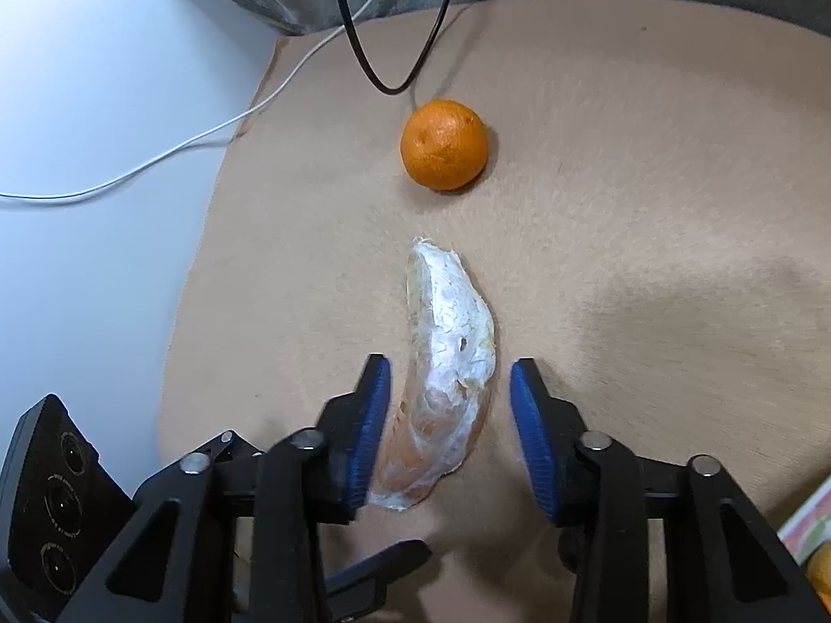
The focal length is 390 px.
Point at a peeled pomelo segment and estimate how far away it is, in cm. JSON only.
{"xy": [431, 435], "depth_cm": 11.6}
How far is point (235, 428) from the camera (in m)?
0.209
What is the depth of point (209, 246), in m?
0.286
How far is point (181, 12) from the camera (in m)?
0.213
